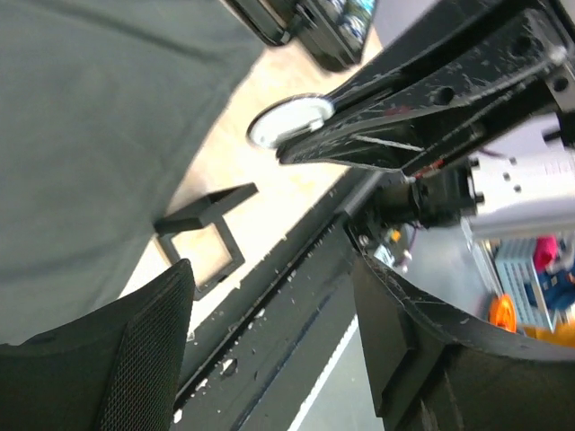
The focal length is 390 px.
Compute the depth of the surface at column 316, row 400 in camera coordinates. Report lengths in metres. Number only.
0.446

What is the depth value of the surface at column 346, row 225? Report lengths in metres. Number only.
0.541

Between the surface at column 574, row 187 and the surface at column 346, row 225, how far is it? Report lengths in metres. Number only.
0.269

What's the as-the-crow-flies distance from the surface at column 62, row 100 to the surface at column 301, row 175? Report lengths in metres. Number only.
0.281

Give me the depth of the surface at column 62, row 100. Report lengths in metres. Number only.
0.300

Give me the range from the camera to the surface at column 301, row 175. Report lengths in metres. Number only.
0.498

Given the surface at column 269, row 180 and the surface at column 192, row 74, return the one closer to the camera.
surface at column 192, row 74

